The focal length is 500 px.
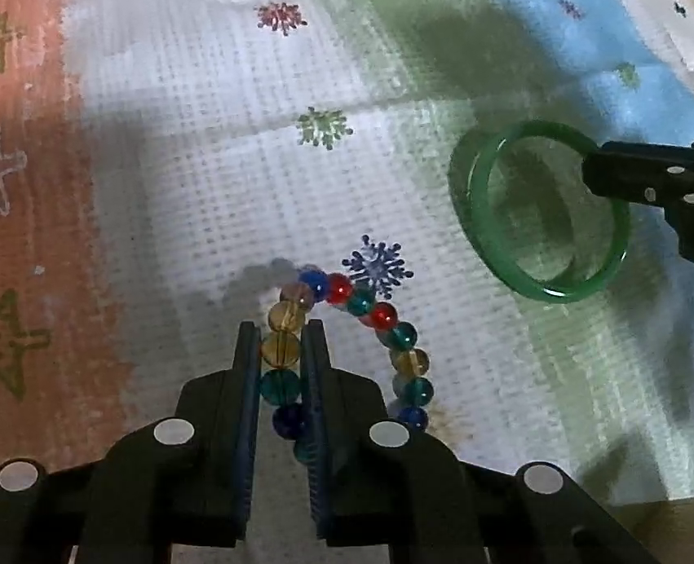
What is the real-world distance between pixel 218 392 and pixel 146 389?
60 millimetres

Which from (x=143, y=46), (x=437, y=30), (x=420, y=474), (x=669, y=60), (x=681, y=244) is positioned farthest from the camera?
(x=669, y=60)

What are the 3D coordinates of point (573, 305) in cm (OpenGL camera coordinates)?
(9.1, -1.1, -18.7)

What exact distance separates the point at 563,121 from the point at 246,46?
152 millimetres

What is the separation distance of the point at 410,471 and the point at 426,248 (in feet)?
0.38

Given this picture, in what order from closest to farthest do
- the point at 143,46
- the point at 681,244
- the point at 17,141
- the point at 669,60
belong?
the point at 681,244 < the point at 17,141 < the point at 143,46 < the point at 669,60

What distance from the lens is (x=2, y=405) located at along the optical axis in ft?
0.41

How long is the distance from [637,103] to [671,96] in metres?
0.04

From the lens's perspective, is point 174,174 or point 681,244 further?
point 174,174

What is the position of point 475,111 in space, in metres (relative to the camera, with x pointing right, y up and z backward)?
(0.058, 0.073, -0.206)

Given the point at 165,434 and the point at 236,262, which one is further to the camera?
the point at 236,262

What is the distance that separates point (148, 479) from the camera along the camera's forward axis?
66 millimetres

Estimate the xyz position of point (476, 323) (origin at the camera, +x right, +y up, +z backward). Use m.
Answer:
(0.046, -0.016, -0.175)

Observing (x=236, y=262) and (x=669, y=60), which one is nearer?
(x=236, y=262)

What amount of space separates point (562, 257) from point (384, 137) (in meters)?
0.09

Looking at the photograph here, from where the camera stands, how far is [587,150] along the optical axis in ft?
0.68

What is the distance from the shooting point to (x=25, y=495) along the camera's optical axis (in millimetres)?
58

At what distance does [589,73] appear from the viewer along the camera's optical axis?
0.774ft

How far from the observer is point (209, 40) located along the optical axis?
0.18m

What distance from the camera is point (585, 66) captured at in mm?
237

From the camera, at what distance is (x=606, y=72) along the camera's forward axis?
0.787ft

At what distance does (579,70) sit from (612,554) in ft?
0.82

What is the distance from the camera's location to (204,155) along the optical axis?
0.17 m
